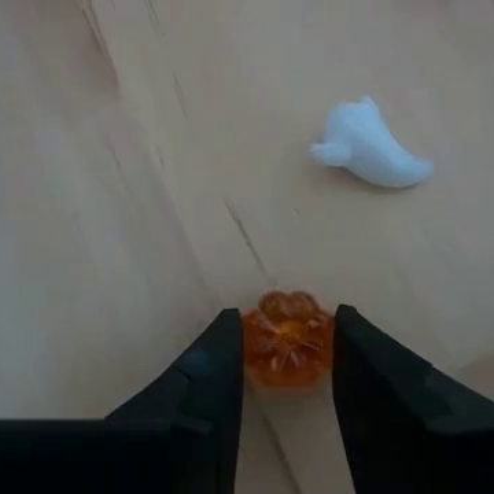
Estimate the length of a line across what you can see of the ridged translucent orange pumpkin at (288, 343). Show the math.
Real span ≈ 2.2 cm
Edge pixels: (288, 292), (288, 387)
Span in pixels = 387 - 292 = 95 px
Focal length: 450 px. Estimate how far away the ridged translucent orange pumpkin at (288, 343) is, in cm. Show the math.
Distance from the camera = focal length * real span / span in pixels = 450 * 2.2 / 95 = 10.4 cm
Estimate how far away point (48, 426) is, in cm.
3.5
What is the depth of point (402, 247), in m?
0.117
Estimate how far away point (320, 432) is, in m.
0.109
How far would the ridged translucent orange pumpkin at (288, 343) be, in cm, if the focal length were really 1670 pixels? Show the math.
Distance from the camera = focal length * real span / span in pixels = 1670 * 2.2 / 95 = 38.7 cm
